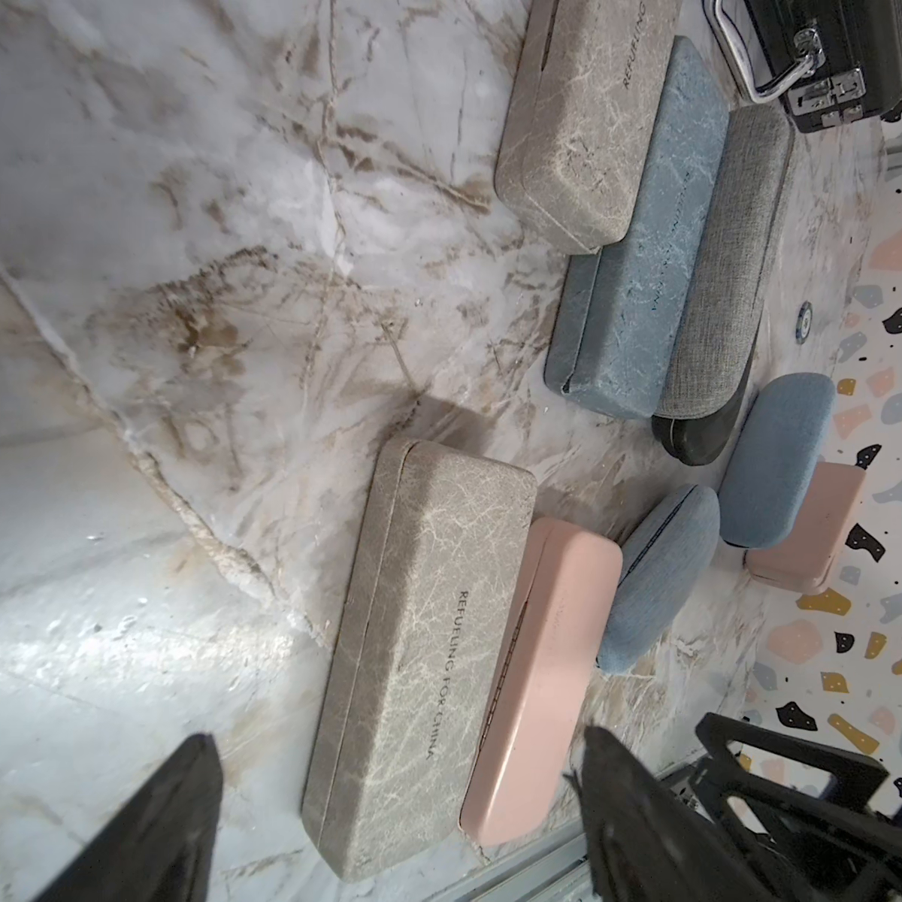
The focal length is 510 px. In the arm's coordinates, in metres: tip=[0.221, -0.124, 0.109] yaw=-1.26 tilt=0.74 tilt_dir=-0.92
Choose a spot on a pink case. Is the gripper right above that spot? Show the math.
Pink case: at (572, 558)
Going straight down, the gripper lands at: (206, 576)
Offset right in the image: about 0.169 m
Offset up in the image: about -0.031 m (measured parallel to the ground, though from here the point appears above the landing spot)
Image right, in the arm's axes = (cos(yaw), sin(yaw)) = (cos(-1.26), sin(-1.26)) = (0.306, -0.952)
Image up, in the arm's axes = (-sin(yaw), cos(yaw)) = (0.952, 0.306)
Move = offset right * image right + offset up * image up = 0.169 * (0.306, -0.952) + (-0.031) * (0.952, 0.306) = (0.022, -0.170) m
Target = tip + move = (0.221, -0.124) + (0.022, -0.170) = (0.243, -0.294) m
Length of the move = sqrt(0.022^2 + (-0.170)^2) = 0.171 m
Lined up (within 0.02 m)? 0.171 >= 0.02, so no
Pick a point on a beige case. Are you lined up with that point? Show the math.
Beige case: at (446, 512)
Going straight down, the gripper lands at: (206, 576)
Offset right in the image: about 0.075 m
Offset up in the image: about 0.013 m
Image right, in the arm's axes = (cos(yaw), sin(yaw)) = (cos(-1.26), sin(-1.26)) = (0.306, -0.952)
Image up, in the arm's axes = (-sin(yaw), cos(yaw)) = (0.952, 0.306)
Move = offset right * image right + offset up * image up = 0.075 * (0.306, -0.952) + 0.013 * (0.952, 0.306) = (0.035, -0.067) m
Target = tip + move = (0.221, -0.124) + (0.035, -0.067) = (0.256, -0.191) m
Length of the move = sqrt(0.035^2 + (-0.067)^2) = 0.076 m
Lined up (within 0.02 m)? 0.076 >= 0.02, so no
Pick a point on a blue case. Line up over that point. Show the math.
Blue case: at (628, 286)
Going straight down, the gripper lands at: (206, 576)
Offset right in the image: about 0.192 m
Offset up in the image: about 0.092 m
Image right, in the arm's axes = (cos(yaw), sin(yaw)) = (cos(-1.26), sin(-1.26)) = (0.306, -0.952)
Image up, in the arm's axes = (-sin(yaw), cos(yaw)) = (0.952, 0.306)
Move = offset right * image right + offset up * image up = 0.192 * (0.306, -0.952) + 0.092 * (0.952, 0.306) = (0.146, -0.155) m
Target = tip + move = (0.221, -0.124) + (0.146, -0.155) = (0.367, -0.279) m
Length of the move = sqrt(0.146^2 + (-0.155)^2) = 0.213 m
Lined up before the move (within 0.02 m)? 0.213 >= 0.02, so no
